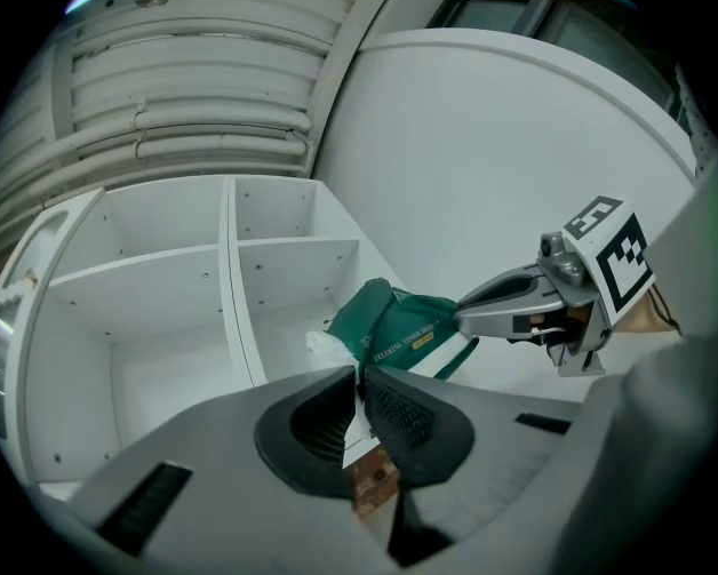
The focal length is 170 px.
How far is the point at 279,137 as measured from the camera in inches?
39.12

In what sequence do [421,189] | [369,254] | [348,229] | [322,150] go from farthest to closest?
[322,150] > [421,189] > [348,229] > [369,254]

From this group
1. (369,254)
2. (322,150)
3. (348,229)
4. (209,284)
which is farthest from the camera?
(322,150)

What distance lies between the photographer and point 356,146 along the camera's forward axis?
0.78 m

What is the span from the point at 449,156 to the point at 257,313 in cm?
76.3

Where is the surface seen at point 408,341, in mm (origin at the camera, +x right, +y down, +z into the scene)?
(43, 47, 143)

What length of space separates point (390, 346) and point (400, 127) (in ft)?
2.77

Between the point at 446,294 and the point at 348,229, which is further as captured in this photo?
the point at 446,294

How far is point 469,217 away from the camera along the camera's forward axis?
1.527 feet

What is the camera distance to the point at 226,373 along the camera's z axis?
308mm

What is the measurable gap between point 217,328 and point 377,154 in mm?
909

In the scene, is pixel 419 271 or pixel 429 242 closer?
pixel 429 242

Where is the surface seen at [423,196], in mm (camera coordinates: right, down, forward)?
(240, -339, 573)

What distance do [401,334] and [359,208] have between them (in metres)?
0.86

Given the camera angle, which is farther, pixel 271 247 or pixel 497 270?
pixel 497 270

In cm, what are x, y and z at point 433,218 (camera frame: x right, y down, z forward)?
(26.8, -24.5, 56.4)

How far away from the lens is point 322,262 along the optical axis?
39.1cm

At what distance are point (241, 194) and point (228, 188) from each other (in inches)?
3.51

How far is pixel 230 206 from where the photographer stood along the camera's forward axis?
29.1 cm

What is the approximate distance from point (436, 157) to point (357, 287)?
0.54 metres

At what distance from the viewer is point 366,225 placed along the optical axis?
85.5 centimetres

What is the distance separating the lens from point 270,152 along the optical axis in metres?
0.79

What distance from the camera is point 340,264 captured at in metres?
0.43
